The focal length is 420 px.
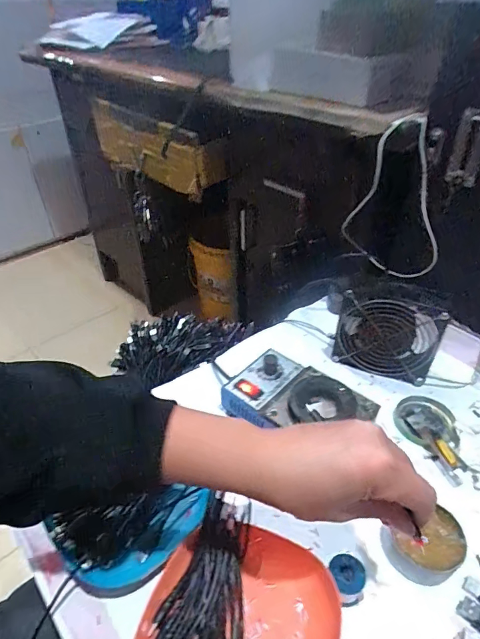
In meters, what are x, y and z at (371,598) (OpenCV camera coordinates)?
(0.108, 0.229, 0.339)

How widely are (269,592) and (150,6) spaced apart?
4.271 feet

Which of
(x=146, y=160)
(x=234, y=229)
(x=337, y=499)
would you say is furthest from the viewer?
(x=234, y=229)

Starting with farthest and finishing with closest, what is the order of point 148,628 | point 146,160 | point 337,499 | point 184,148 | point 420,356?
point 146,160
point 184,148
point 420,356
point 148,628
point 337,499

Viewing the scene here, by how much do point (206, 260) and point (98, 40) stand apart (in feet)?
2.048

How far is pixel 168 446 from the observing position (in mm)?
271

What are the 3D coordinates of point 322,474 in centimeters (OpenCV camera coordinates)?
(5.1, 9.6, 25.6)

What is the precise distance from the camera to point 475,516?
1.280 ft

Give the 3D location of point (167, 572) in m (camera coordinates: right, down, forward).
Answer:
(-0.059, 0.205, 0.336)

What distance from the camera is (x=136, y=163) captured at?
95.1cm

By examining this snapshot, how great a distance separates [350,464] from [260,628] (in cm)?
17.4

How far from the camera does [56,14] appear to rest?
98.0cm

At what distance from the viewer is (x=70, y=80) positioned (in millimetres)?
1103

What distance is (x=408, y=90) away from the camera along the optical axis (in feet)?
1.946

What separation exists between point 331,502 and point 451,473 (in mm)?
235

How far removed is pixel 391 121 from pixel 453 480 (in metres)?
0.415

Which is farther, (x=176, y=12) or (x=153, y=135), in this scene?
(x=176, y=12)

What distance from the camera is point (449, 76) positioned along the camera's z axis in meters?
0.485

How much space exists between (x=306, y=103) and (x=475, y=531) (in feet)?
1.792

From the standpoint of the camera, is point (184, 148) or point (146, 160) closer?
point (184, 148)

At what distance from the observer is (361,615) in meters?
0.329

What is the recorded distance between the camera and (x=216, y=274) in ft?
4.190

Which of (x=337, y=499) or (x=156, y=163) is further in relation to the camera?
(x=156, y=163)
